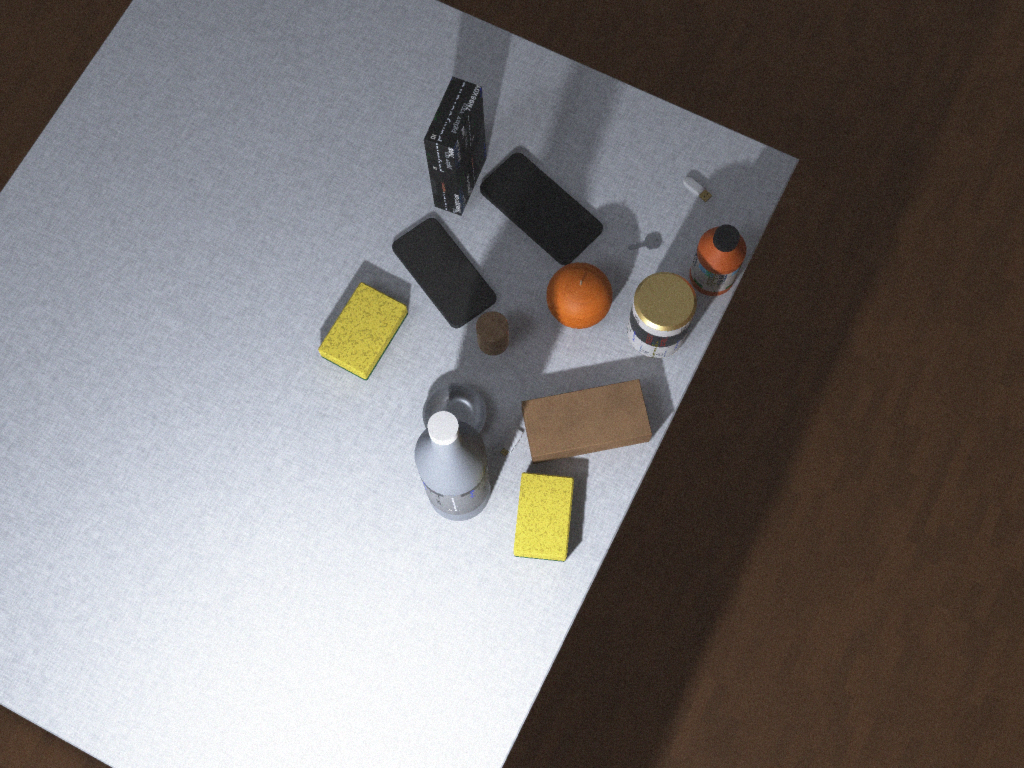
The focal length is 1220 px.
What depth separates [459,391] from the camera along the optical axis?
150.5 centimetres

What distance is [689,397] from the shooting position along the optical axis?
2370 mm

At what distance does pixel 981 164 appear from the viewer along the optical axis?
8.227 feet

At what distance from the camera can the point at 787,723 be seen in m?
2.192

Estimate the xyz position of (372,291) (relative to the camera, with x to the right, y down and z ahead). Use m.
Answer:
(-0.174, -0.115, 1.527)

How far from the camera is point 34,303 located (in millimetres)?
1557

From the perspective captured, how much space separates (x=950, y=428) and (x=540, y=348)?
3.780 ft

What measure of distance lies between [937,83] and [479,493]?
168.3 centimetres

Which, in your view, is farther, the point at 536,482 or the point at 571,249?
the point at 571,249

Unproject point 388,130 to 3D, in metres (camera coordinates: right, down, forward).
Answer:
(-0.164, -0.336, 1.623)

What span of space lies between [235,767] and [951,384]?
158.4 centimetres

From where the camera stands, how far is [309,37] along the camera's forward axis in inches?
65.57

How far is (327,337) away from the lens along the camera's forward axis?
151.0 cm

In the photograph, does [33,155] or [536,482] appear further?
[33,155]

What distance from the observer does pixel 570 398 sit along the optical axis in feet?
4.832

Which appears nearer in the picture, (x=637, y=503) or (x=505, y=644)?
(x=505, y=644)

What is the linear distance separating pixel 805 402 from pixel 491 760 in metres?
1.205
